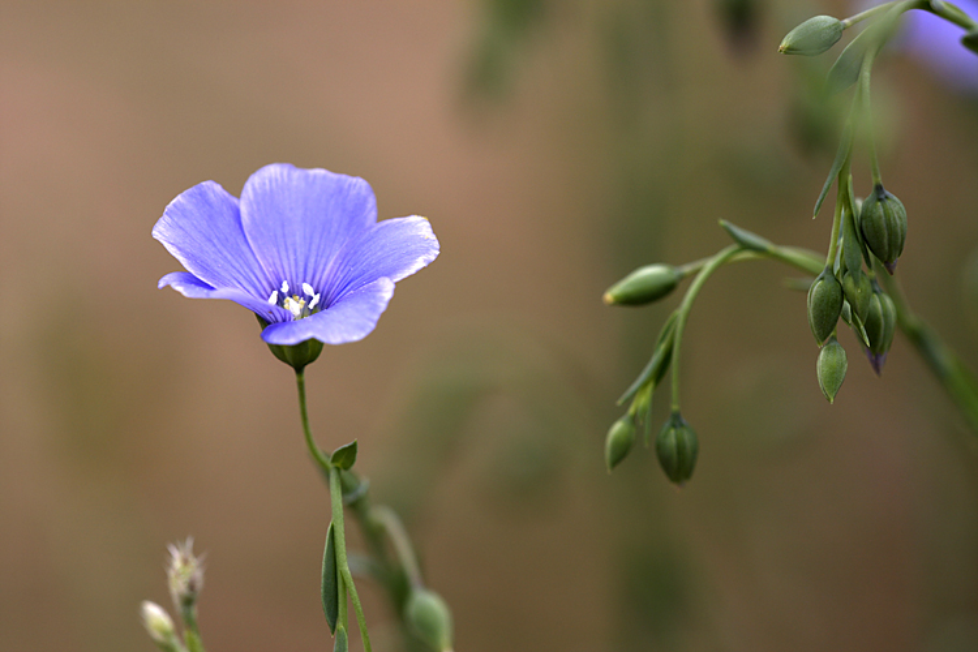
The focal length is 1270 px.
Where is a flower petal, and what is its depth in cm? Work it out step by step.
Location: (303, 218)
Edge pixels: (247, 235), (374, 198)
Apparent span = √((374 − 247)² + (235 − 198)²) = 132 px
Actual span ≈ 1.2 cm
Distance from the camera = focal length × actual span / apparent span = 1270 × 1.2 / 132 = 11.5 cm
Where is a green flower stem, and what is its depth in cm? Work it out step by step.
Location: (689, 305)
Edge pixels: (673, 411), (729, 245)
Apparent span = √((729 − 673)² + (411 − 245)²) = 175 px
Actual span ≈ 1.5 cm
Distance from the camera = focal length × actual span / apparent span = 1270 × 1.5 / 175 = 10.9 cm
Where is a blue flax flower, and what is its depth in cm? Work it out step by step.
Location: (294, 252)
Edge pixels: (153, 234), (432, 260)
Apparent span = √((432 − 153)² + (260 − 234)²) = 280 px
Actual span ≈ 2.6 cm
Distance from the camera = focal length × actual span / apparent span = 1270 × 2.6 / 280 = 11.8 cm
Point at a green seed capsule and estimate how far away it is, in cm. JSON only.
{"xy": [883, 226], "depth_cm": 10.1}
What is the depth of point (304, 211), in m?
0.118
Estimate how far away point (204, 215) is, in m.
0.113
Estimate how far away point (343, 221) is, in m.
0.118
